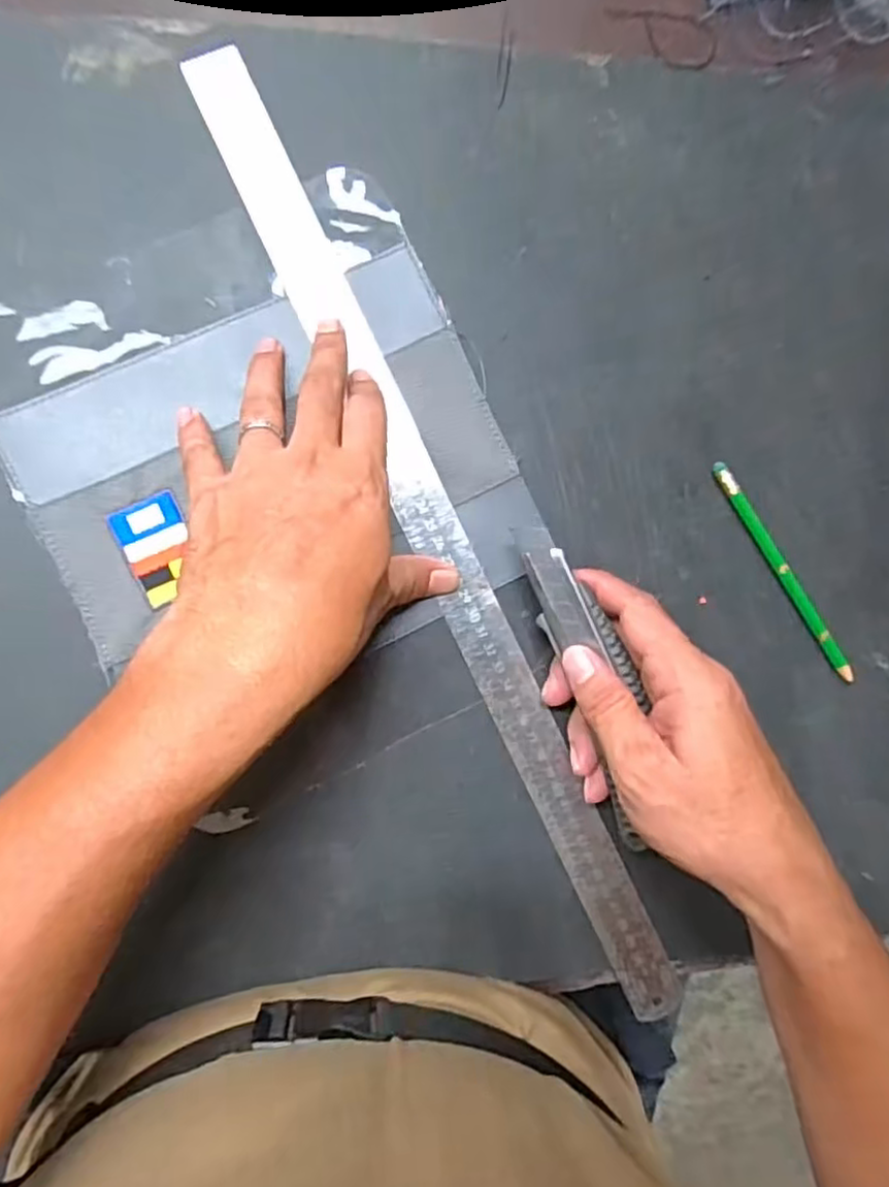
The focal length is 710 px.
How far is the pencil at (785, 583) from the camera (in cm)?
38.2
